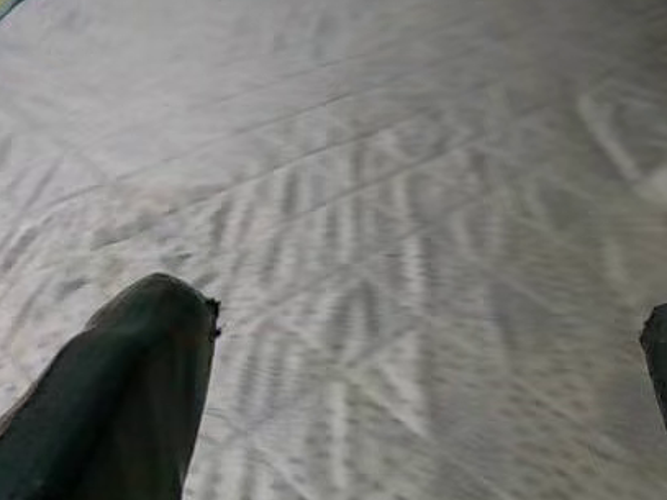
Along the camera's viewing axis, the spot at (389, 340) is 581 mm out.
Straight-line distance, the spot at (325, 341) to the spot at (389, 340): 56 mm.
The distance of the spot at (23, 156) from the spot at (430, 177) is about 485 mm.
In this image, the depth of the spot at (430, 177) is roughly 783 mm.
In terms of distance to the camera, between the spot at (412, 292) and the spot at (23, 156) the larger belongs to the spot at (23, 156).
